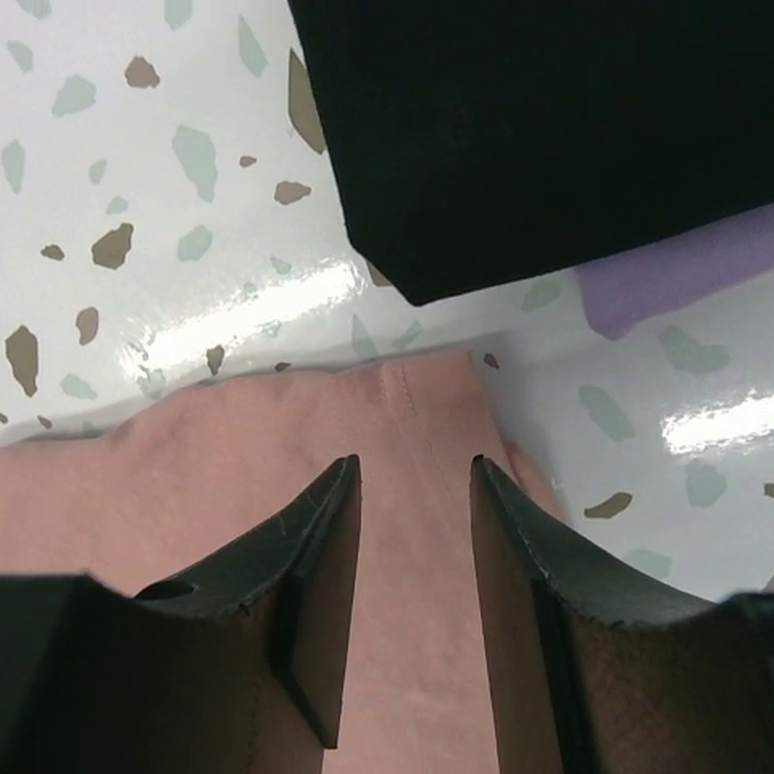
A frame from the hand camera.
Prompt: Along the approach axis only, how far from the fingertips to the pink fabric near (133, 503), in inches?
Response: 1.1 in

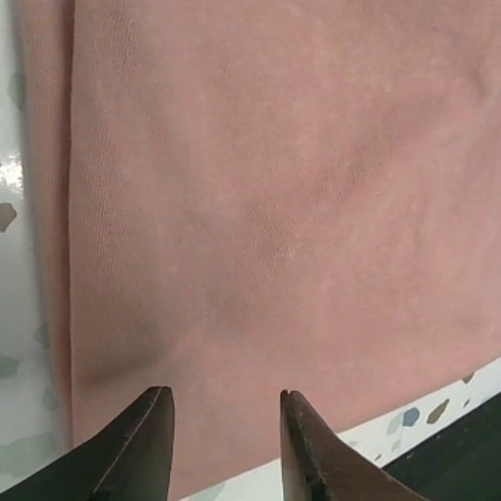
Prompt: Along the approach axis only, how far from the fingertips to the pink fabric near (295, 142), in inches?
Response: 2.7 in

